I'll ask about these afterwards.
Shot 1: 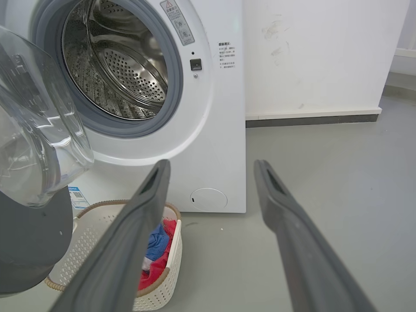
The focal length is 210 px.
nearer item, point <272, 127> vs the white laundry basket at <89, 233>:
white laundry basket at <89, 233>
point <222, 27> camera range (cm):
37.5
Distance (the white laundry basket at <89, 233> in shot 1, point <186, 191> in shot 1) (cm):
30.0
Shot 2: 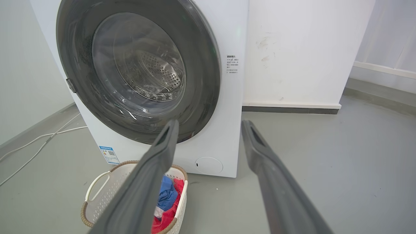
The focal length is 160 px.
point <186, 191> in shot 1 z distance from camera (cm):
64.2
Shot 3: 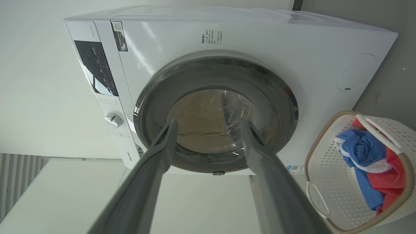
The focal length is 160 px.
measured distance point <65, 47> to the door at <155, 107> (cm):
80.2
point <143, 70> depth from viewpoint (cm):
42.0
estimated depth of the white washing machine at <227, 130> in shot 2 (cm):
53.9
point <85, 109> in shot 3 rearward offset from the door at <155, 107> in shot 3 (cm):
63.8
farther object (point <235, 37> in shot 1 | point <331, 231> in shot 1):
point <331, 231> in shot 1
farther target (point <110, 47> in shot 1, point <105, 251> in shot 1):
point <110, 47> in shot 1
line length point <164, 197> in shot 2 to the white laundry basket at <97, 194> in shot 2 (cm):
22.3
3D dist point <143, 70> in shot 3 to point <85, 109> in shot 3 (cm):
93.2
